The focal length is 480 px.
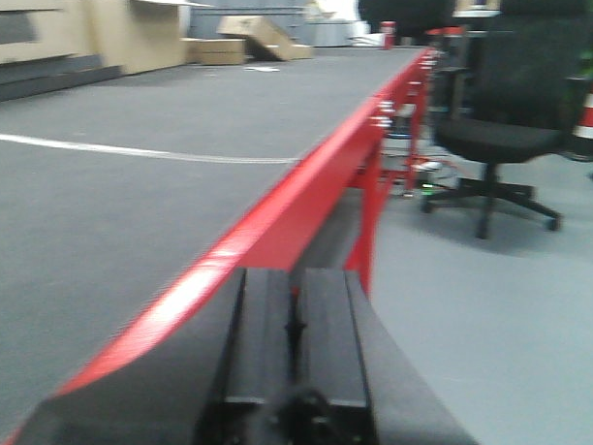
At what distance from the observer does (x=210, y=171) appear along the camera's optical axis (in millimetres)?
700

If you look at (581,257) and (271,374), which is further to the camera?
(581,257)

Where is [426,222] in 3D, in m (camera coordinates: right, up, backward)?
(0.776, 0.001, -2.882)

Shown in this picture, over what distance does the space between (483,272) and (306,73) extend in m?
1.30

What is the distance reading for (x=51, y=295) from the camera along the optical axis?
387mm

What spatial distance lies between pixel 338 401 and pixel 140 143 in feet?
2.77

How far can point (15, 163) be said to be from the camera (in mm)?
720

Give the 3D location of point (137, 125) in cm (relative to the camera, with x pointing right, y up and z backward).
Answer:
(-33.6, 20.4, -99.4)

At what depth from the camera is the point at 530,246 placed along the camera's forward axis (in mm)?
2570

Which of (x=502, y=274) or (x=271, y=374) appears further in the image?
(x=502, y=274)

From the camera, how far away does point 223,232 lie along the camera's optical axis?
493 millimetres

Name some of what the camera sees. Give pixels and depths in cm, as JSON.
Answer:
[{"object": "table", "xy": [306, 196], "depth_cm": 62.6}]

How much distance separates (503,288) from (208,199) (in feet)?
6.50

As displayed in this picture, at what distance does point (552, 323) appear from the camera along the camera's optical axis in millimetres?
1966

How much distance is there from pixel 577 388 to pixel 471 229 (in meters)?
1.27

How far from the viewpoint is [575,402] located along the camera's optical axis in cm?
157.9

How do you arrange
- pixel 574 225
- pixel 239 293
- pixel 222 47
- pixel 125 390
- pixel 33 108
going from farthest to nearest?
pixel 574 225 → pixel 222 47 → pixel 33 108 → pixel 239 293 → pixel 125 390

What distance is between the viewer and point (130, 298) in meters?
0.38
